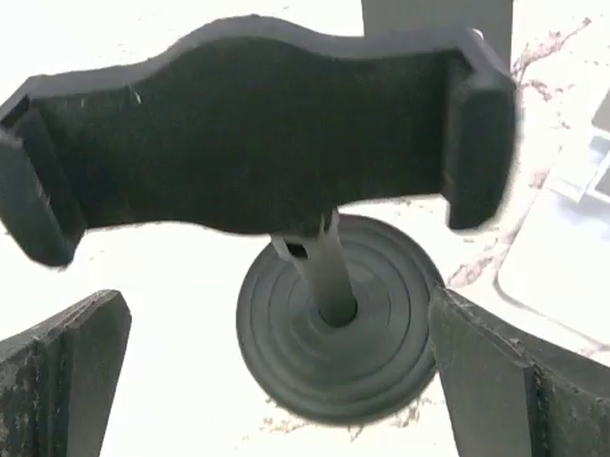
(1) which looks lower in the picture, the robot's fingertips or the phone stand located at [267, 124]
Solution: the robot's fingertips
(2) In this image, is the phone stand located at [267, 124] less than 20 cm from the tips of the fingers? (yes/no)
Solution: yes
